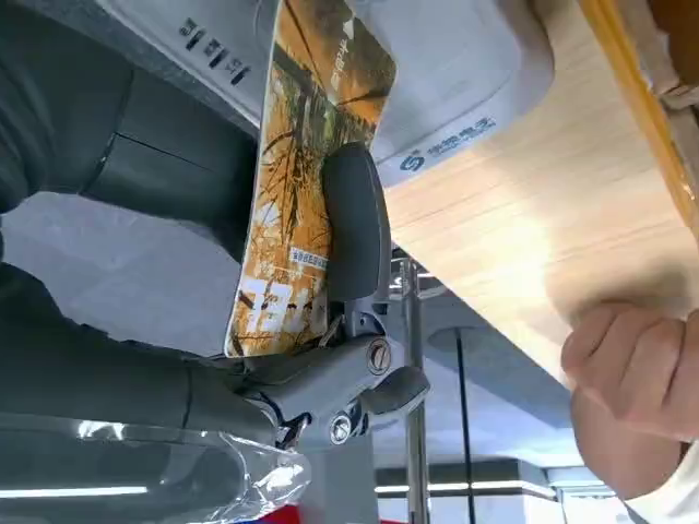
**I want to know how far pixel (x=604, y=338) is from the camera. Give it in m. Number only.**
0.329

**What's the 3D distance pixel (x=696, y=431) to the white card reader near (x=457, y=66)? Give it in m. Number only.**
0.290

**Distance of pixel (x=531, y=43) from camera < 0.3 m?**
Yes.

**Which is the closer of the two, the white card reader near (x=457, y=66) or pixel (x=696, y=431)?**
white card reader near (x=457, y=66)

